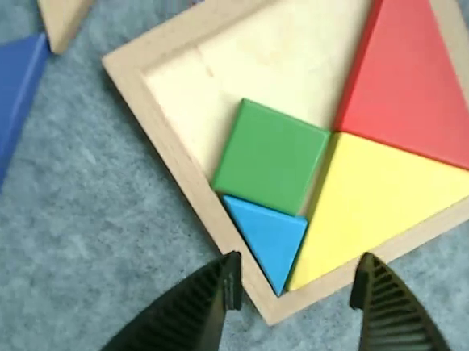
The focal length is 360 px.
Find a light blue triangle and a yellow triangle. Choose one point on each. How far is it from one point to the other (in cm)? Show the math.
Light blue triangle: at (271, 233), depth ≈ 14.2 cm
Yellow triangle: at (381, 189), depth ≈ 14.3 cm
Difference in the image plane ≈ 4.6 cm
Depth difference = 14.3 − 14.2 = 0.1 cm
Distance = √(difference in the image plane² + depth difference²) = √(4.6² + 0.1²) = 4.6 cm
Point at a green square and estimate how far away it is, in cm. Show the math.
Position in the image: (274, 151)
Opposite edges: (255, 203), (286, 115)
Size in pixels = √((286 − 255)² + (203 − 115)²) = 93 px
Physical size ≈ 3.4 cm
Distance = focal length × physical size / size in pixels = 360 × 3.4 / 93 = 13.2 cm
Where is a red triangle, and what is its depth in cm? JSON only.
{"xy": [403, 101], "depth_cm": 13.5}
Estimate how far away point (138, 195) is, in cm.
14.3
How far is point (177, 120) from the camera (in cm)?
13.5
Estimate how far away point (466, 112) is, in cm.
13.9
